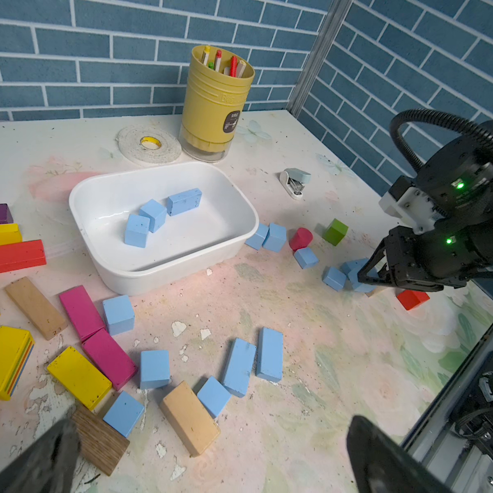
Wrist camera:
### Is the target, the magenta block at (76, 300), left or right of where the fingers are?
left

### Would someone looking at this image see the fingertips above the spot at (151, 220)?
no

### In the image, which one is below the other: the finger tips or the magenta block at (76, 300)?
the finger tips

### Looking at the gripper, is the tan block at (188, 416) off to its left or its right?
left

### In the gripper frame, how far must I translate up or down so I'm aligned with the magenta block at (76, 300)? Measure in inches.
down: 3.6 in

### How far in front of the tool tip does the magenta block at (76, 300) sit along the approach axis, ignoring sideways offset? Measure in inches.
8.1 in

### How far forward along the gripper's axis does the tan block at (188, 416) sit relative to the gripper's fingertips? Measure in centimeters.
11.6 cm

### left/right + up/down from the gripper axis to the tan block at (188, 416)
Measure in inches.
left: 0.9 in, down: 6.2 in

